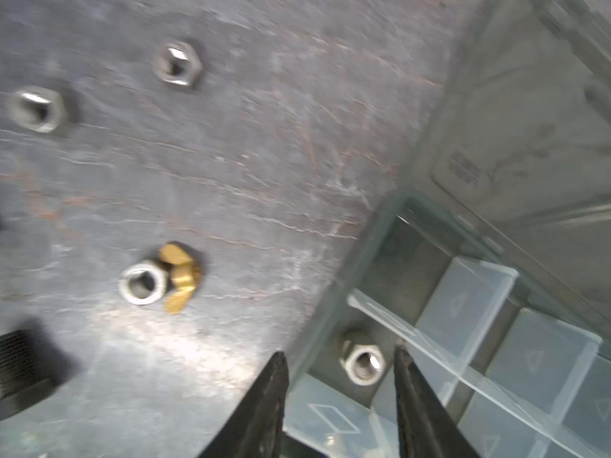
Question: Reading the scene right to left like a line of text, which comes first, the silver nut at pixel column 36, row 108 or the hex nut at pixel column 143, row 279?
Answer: the hex nut

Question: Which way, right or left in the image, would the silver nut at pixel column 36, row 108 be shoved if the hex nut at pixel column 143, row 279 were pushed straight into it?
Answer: left

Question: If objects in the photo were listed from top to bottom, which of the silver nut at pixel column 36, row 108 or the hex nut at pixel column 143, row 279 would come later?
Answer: the hex nut

